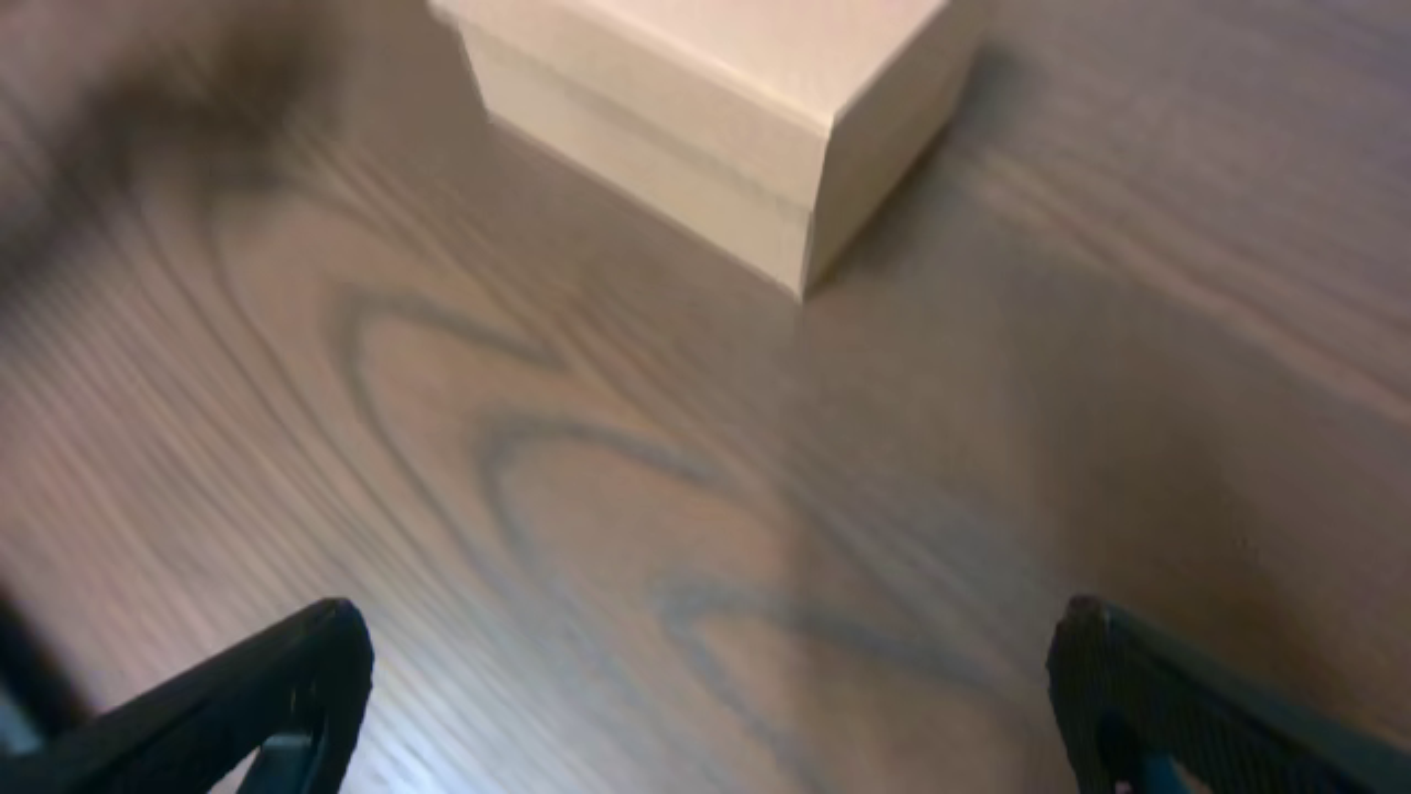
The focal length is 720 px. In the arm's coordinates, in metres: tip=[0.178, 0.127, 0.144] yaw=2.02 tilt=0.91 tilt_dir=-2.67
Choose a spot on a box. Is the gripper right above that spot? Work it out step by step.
Box: pixel (752, 109)
Where the gripper would land: (715, 723)
Error right in the image: about 0.014 m
Error up in the image: about 0.173 m
Image right, in the arm's axes = (cos(yaw), sin(yaw)) = (cos(2.02), sin(2.02)) = (-0.434, 0.901)
Image up, in the arm's axes = (-sin(yaw), cos(yaw)) = (-0.901, -0.434)
Move = error right * image right + error up * image up = 0.014 * (-0.434, 0.901) + 0.173 * (-0.901, -0.434) = (-0.162, -0.062) m
New position = tip + move = (0.178, 0.127) + (-0.162, -0.062) = (0.016, 0.065) m
Length of the move = sqrt((-0.162)^2 + (-0.062)^2) = 0.173 m
Lined up (within 0.02 m)? 0.173 >= 0.02, so no
